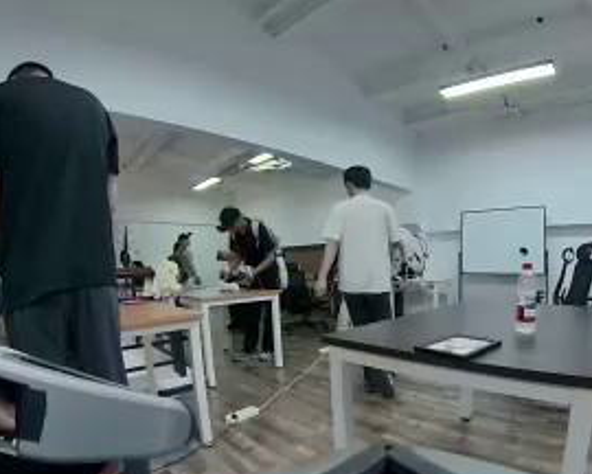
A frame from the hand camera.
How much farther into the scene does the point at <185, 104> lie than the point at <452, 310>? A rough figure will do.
5 feet
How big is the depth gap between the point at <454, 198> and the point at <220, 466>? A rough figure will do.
10 feet
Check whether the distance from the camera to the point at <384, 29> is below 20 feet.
yes
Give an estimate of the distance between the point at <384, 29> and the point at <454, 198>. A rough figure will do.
8 feet
